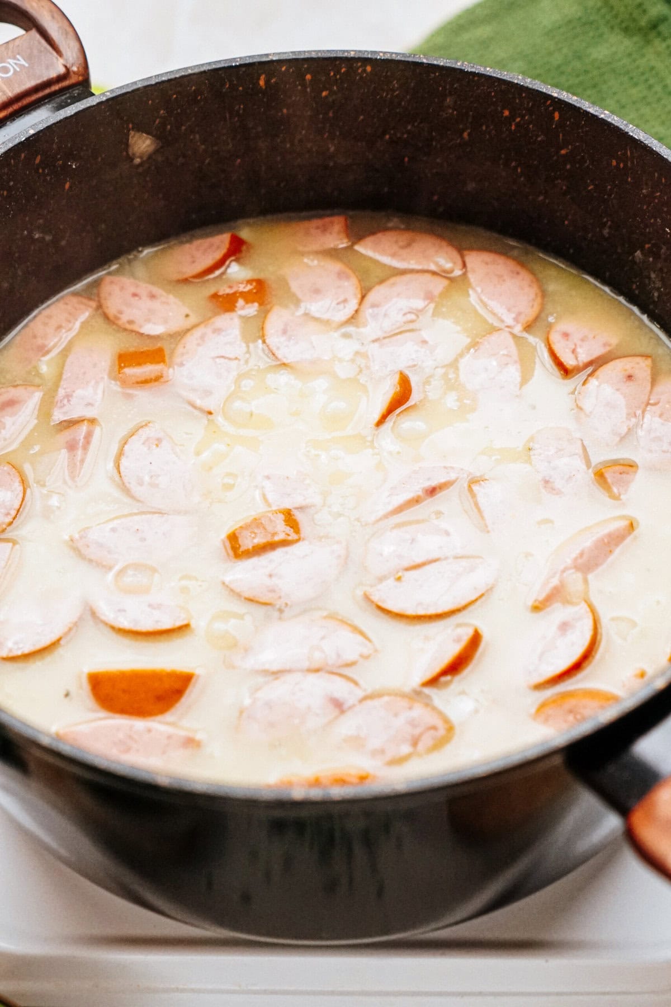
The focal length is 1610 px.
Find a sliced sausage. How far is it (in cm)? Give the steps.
Location: (130, 740)
Opposite edges: (56, 733), (199, 746)
Span in pixels = √((199 - 56)² + (746 - 733)²) = 144 px
Actual span ≈ 4.4 cm
Depth = focal length · actual span / span in pixels = 1610 · 4.4 / 144 = 49.2 cm
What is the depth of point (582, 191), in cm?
61.7
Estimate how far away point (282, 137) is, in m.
0.64
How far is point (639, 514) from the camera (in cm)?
55.1
